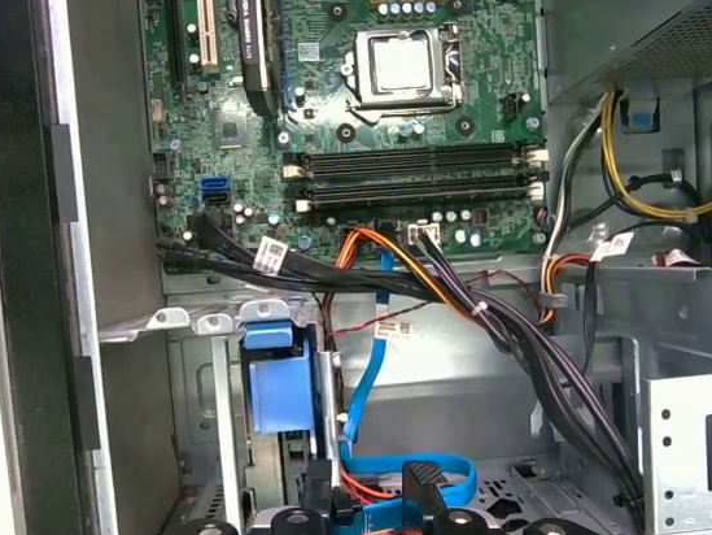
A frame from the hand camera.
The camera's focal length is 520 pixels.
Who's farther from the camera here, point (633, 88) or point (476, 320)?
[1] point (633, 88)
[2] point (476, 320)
[1]
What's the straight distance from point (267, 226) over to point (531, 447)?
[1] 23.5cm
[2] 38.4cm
[1]
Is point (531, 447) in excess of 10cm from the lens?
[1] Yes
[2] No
[1]
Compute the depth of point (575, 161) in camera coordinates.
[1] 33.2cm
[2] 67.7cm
[1]
